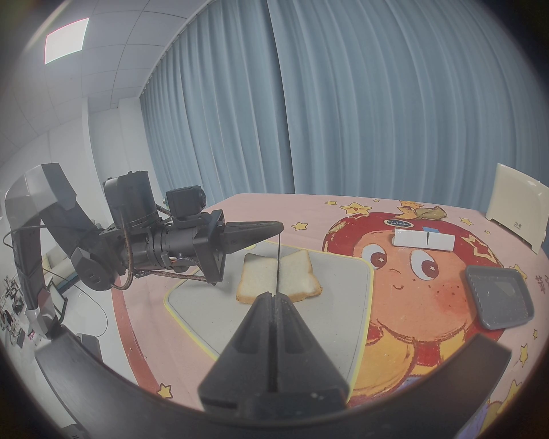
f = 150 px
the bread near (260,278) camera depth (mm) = 180
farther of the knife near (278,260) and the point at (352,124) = point at (352,124)
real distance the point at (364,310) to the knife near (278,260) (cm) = 12.9
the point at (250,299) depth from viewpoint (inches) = 6.1
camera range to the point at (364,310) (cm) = 12.8
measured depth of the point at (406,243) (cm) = 19.6
